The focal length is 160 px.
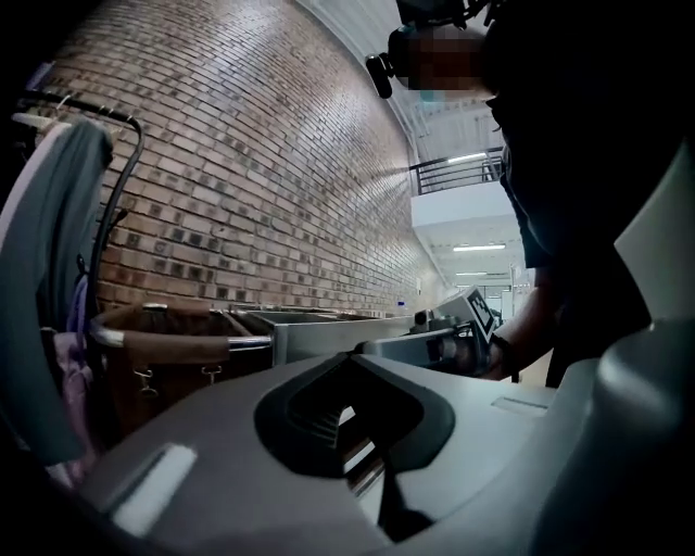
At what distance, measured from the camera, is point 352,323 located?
42.3cm

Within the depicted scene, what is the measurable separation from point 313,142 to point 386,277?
4.600 ft

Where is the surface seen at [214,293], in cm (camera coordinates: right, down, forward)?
(-50.9, 6.7, 52.9)

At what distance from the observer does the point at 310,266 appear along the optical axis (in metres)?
0.923

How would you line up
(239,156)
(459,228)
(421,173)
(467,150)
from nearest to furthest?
(239,156)
(459,228)
(421,173)
(467,150)

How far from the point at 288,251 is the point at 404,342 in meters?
0.782

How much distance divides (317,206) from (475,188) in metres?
2.727

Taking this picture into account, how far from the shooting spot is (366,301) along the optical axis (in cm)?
140.6

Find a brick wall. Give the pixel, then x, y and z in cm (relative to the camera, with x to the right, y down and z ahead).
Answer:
(239, 163), at (-48.8, -51.5, 57.8)

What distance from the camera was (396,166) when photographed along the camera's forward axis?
2.286 metres

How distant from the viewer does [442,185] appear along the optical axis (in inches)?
106.29

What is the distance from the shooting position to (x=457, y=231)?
8.649ft

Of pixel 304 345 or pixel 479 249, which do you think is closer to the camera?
pixel 304 345

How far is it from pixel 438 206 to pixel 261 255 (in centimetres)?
283.1

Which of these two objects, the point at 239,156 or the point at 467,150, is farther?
the point at 467,150

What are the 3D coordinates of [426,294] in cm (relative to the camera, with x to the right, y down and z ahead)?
(183.6, 42.7, 355.6)

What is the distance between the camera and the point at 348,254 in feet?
3.964

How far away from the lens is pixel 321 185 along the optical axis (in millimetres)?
1002
